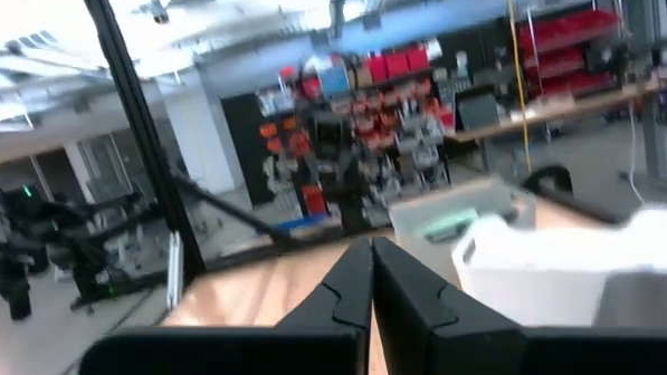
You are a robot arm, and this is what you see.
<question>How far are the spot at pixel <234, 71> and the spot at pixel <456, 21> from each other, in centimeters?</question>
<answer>276.1 centimeters</answer>
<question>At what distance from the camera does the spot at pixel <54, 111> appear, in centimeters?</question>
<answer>409.2 centimeters</answer>
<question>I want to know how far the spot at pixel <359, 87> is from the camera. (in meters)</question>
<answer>2.430 meters</answer>
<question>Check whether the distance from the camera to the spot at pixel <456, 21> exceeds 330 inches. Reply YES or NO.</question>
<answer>NO</answer>
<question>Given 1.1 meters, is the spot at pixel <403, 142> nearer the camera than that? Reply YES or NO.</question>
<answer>NO</answer>
